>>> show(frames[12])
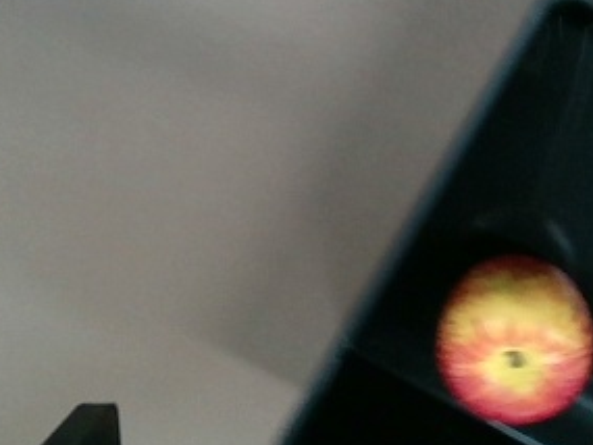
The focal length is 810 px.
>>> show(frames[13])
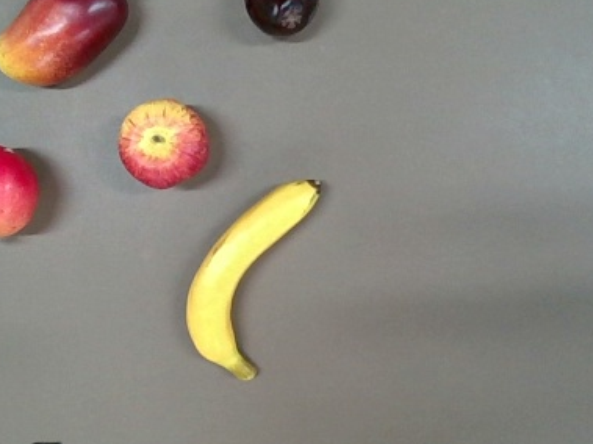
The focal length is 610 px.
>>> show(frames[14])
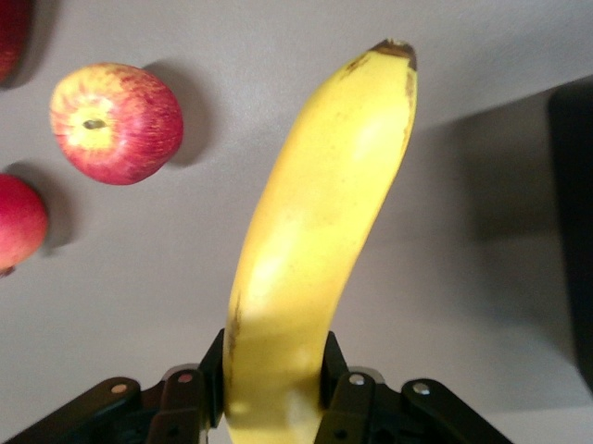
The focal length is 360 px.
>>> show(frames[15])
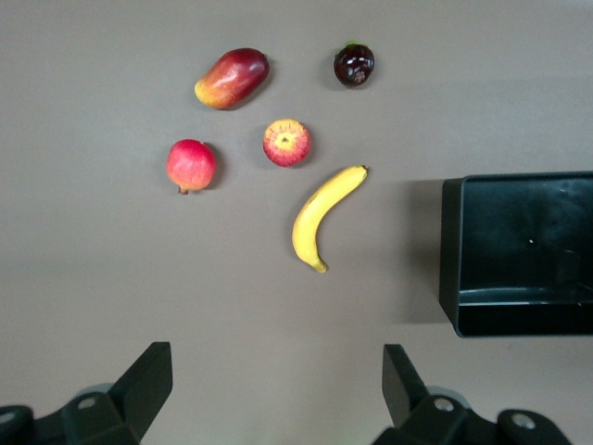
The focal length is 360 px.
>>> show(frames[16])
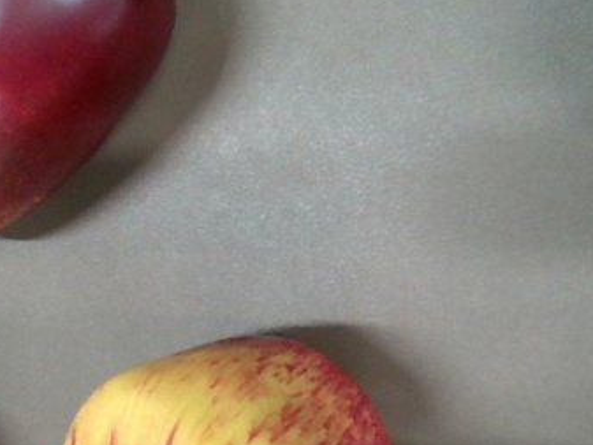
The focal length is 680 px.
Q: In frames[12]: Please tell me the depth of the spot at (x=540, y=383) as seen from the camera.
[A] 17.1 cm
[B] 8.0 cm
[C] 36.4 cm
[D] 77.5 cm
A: C
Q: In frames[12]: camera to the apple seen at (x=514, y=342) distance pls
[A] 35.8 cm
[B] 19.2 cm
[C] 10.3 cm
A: A
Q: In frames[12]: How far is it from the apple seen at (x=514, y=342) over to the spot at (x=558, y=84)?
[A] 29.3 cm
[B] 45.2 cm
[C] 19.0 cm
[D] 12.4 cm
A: D
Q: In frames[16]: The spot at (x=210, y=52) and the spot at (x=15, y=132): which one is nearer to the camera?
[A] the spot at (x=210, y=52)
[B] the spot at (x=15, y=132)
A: B
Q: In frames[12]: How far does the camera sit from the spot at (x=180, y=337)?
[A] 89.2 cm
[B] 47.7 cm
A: B
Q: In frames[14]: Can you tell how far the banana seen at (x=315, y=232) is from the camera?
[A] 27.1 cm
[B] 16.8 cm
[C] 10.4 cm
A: C
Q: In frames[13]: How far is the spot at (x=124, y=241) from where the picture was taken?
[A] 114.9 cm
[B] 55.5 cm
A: B
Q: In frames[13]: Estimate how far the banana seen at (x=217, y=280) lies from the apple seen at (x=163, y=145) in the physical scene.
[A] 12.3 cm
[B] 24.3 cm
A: A
